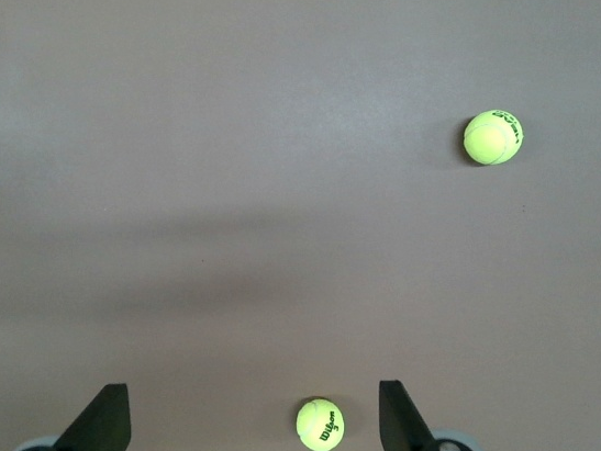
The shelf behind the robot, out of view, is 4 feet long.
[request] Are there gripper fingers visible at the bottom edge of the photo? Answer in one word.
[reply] Yes
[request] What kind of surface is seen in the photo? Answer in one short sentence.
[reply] It is a plain, smooth grey surface.
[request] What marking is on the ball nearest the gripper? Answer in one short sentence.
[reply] It has the word Wilson and a number 3 printed in black.
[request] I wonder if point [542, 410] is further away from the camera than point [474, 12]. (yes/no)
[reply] Yes
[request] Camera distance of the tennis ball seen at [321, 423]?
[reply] About 22.8 inches
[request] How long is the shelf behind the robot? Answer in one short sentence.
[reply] The shelf is 4 feet long.
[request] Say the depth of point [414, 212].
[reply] About 23.3 inches
